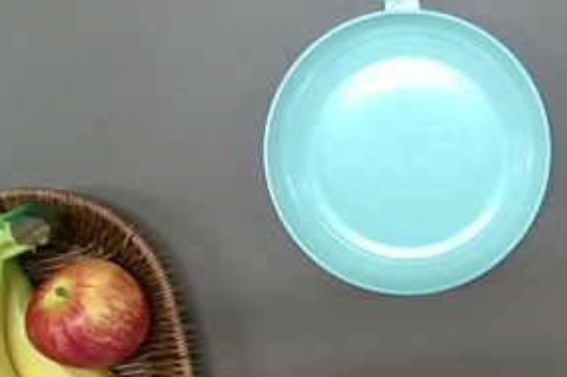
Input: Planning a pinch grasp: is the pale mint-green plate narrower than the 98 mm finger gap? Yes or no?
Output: no
